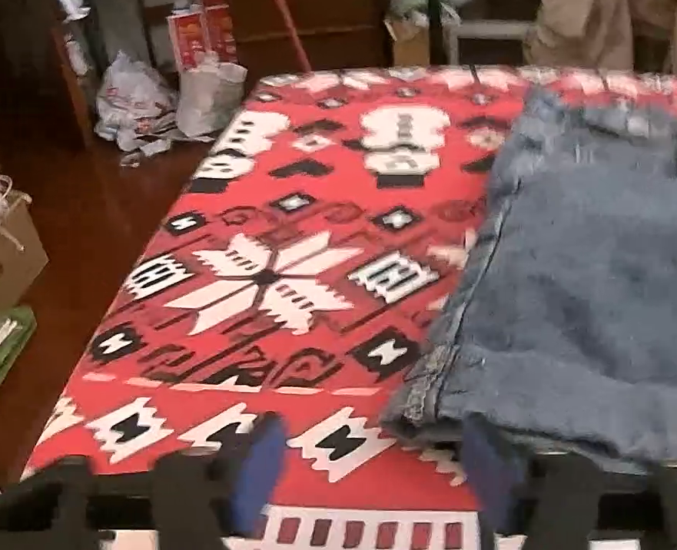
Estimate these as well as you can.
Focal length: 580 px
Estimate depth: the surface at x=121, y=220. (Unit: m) It's 1.35 m away.
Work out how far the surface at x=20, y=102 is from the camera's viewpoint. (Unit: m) The surface at x=20, y=102 sits about 1.87 m away.
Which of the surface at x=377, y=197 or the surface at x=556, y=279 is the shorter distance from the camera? The surface at x=556, y=279 is nearer the lens.
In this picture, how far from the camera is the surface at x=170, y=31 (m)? It's about 1.71 m away.
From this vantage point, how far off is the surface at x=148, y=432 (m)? 0.20 m.
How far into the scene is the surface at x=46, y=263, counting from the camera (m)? Somewhere near 1.24 m.
